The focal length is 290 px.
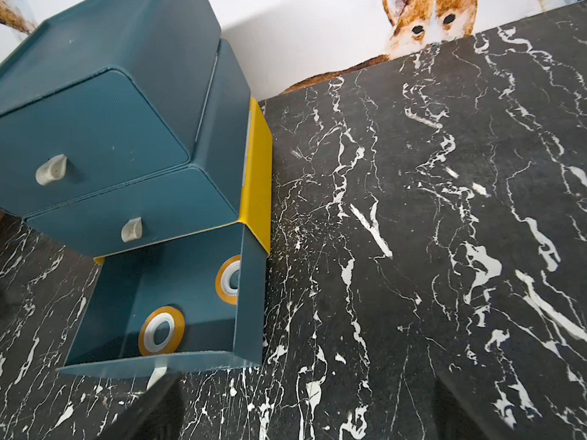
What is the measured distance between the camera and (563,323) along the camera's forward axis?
213mm

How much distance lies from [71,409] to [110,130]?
1.008ft

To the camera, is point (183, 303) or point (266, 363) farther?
point (183, 303)

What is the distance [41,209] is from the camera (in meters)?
0.271

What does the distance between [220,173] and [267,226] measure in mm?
102

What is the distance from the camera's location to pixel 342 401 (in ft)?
0.787

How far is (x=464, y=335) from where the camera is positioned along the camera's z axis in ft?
0.763

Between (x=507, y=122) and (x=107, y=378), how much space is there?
0.525m

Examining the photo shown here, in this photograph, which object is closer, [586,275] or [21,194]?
[586,275]

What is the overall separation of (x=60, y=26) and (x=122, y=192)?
0.195 m

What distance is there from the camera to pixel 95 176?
0.237m

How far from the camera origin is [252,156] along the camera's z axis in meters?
0.339

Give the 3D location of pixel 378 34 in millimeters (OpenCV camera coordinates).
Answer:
(140, -282, 467)

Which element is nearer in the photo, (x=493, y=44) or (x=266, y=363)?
(x=266, y=363)

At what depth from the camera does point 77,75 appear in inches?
7.28

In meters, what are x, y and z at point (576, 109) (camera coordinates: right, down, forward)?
(0.314, -0.115, 0.303)

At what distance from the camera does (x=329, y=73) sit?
520 mm
